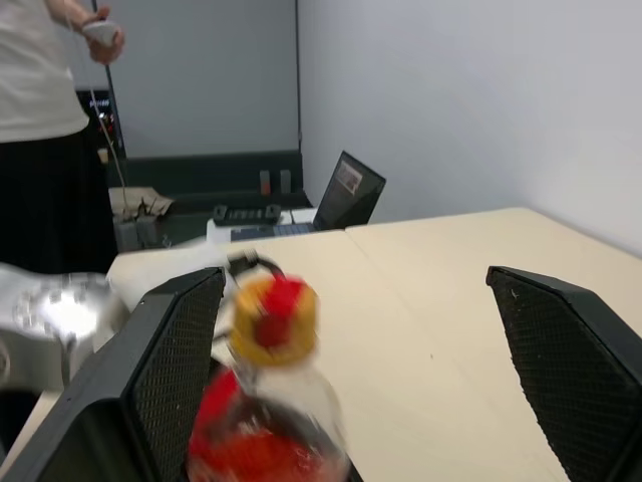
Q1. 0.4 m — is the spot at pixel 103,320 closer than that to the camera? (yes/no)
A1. Yes

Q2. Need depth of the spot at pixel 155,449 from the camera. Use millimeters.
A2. About 63 mm

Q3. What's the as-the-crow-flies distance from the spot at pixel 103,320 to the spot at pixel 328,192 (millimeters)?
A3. About 894 mm

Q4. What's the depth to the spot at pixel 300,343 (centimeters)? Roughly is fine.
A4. About 13 cm

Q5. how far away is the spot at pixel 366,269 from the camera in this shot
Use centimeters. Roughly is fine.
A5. About 58 cm

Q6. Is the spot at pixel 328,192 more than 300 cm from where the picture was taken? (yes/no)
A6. No

